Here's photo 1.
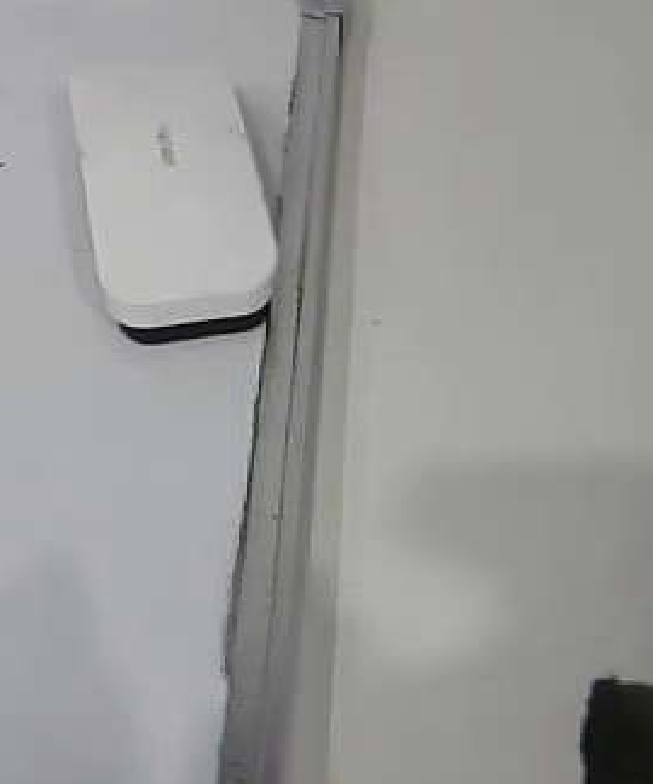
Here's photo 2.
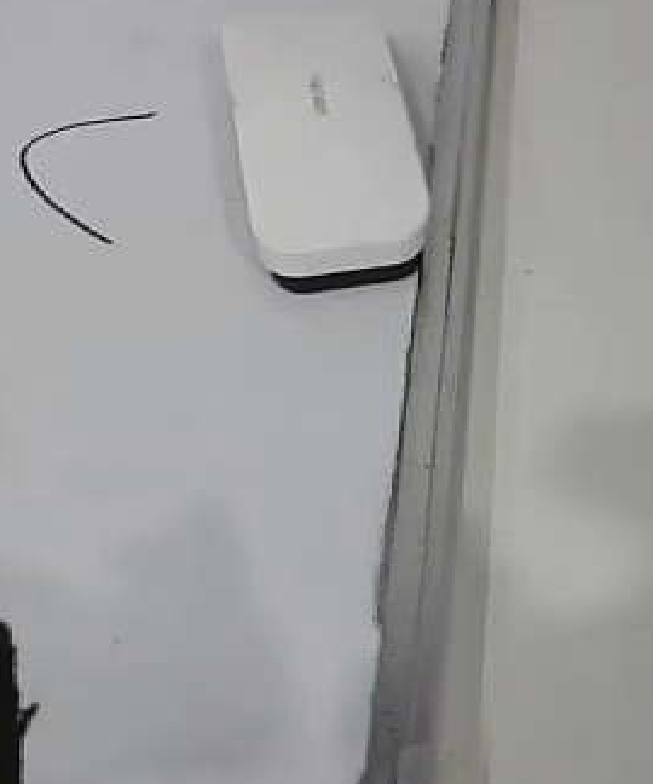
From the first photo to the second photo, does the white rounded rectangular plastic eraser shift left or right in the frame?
right

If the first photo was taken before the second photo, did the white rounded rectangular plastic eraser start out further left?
yes

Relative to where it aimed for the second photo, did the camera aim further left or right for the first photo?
right

